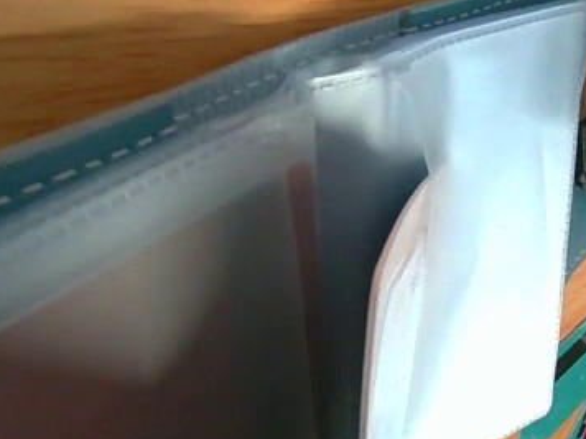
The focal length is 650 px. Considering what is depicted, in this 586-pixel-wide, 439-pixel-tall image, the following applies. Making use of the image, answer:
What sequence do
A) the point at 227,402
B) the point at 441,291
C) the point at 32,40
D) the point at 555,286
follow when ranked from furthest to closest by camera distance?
1. the point at 555,286
2. the point at 441,291
3. the point at 227,402
4. the point at 32,40

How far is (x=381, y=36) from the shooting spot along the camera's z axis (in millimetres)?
93

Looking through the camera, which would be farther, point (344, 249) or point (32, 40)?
point (344, 249)

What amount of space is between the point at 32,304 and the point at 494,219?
0.081 meters

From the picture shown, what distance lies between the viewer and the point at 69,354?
0.070 metres

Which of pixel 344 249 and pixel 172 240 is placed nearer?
pixel 172 240

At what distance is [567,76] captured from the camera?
0.118m

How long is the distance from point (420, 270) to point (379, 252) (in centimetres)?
1.1

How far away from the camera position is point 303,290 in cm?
9.3

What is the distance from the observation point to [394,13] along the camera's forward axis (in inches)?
3.75

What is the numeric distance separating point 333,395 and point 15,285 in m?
0.058

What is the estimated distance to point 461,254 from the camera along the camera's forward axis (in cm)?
11.3

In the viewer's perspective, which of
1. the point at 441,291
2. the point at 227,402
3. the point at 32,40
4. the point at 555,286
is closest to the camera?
the point at 32,40

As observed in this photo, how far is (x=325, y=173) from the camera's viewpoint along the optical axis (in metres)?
0.088

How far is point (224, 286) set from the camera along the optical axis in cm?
8.2

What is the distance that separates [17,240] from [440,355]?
0.081m

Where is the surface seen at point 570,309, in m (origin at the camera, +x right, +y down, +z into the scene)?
(0.086, 0.028, 0.192)

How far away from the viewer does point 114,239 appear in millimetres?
70

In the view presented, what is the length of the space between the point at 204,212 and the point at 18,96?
2.2cm

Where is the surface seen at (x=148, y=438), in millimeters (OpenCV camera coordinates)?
(-18, 28, 81)

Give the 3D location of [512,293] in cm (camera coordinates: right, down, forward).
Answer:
(4.5, 1.5, 12.7)

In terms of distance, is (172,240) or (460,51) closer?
(172,240)

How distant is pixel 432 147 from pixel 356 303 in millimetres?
27
